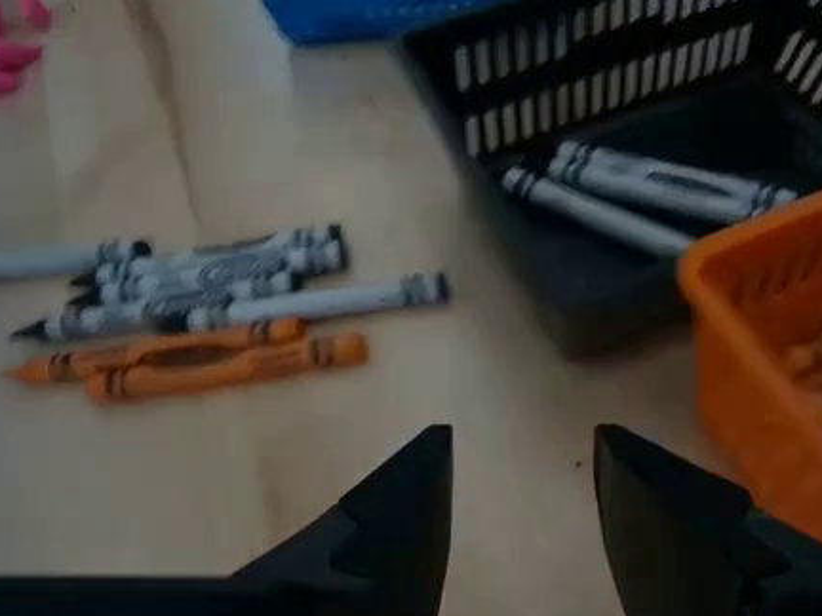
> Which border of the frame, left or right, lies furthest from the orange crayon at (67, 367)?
Right
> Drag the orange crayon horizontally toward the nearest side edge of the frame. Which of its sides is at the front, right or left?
Left
